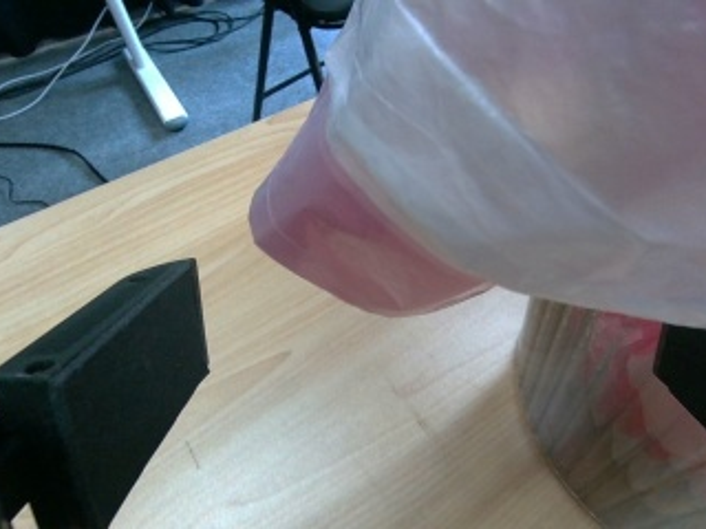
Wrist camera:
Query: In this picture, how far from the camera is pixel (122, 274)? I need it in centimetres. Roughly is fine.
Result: 30 centimetres
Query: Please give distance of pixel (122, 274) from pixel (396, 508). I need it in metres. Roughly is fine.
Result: 0.21 metres
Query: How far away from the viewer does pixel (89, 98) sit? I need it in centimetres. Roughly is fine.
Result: 156 centimetres
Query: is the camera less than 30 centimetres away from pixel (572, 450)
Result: yes
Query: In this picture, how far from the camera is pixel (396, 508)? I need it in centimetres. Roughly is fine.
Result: 21 centimetres
